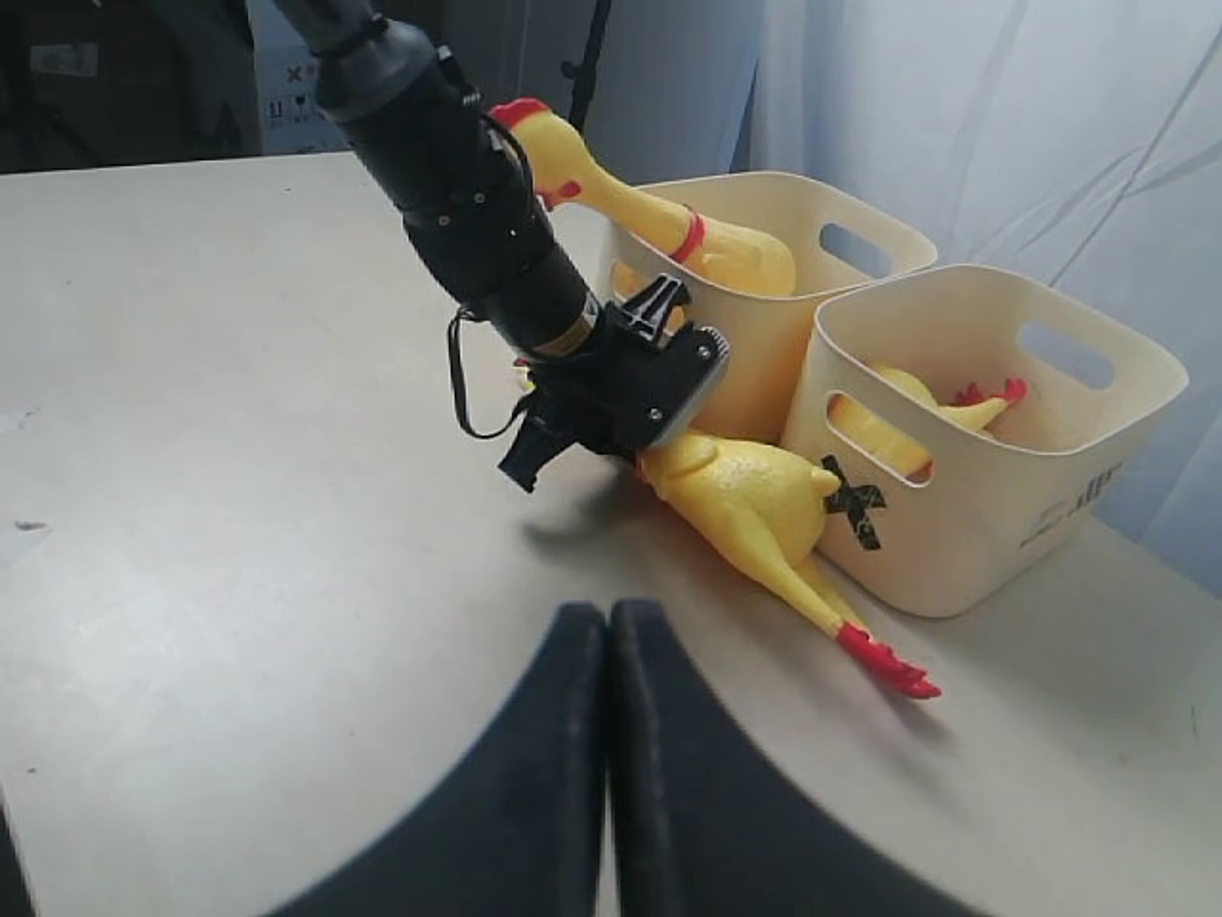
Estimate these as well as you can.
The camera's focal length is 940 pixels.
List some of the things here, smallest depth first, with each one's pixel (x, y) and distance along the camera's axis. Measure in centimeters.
1. beige plastic bin: [988, 511]; 52.6 cm
2. yellow rubber chicken: [760, 505]; 54.2 cm
3. beige plastic bin: [768, 339]; 60.9 cm
4. yellow rubber chicken: [739, 258]; 64.2 cm
5. yellow rubber chicken: [972, 411]; 66.7 cm

